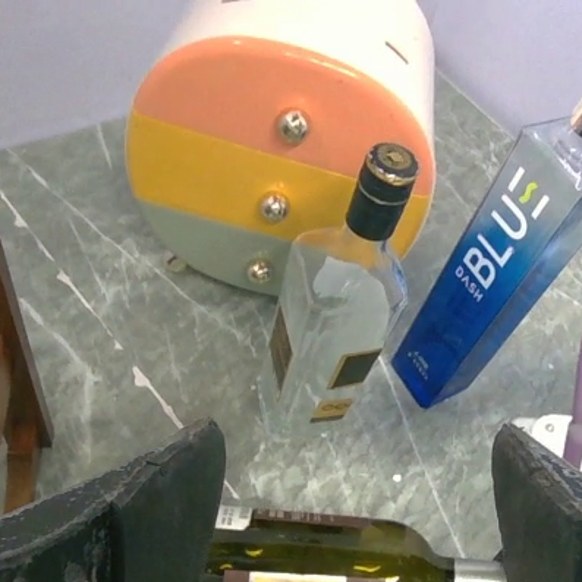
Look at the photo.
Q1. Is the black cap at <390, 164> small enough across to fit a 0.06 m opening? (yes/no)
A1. Yes

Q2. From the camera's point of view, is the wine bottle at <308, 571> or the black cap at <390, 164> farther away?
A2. The wine bottle

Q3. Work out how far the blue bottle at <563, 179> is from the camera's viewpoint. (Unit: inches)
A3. Approximately 15 in

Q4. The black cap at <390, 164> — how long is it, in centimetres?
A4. Approximately 5 cm

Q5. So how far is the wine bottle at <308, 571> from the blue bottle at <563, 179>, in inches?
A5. Approximately 11 in

